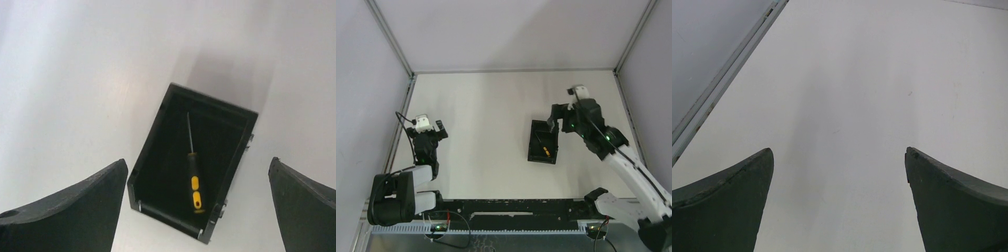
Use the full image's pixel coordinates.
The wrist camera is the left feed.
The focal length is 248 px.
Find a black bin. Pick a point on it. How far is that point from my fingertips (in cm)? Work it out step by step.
Where the fingertips would meet: at (198, 166), depth ~ 14.9 cm
Black bin: at (150, 139), depth ~ 30.0 cm
Ahead = object depth - fingertip depth = 30.0 - 14.9 = 15.1 cm
Right of the fingertips ~ -6.0 cm
Down from the fingertips ~ -1.5 cm
Distance = sqrt(ahead**2 + right**2 + down**2) = sqrt(15.1**2 + (-6.0)**2 + (-1.5)**2) = 16.3 cm
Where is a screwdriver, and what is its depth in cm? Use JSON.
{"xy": [193, 180], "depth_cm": 33.8}
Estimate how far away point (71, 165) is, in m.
0.388
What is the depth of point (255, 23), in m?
0.383
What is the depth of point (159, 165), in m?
0.350
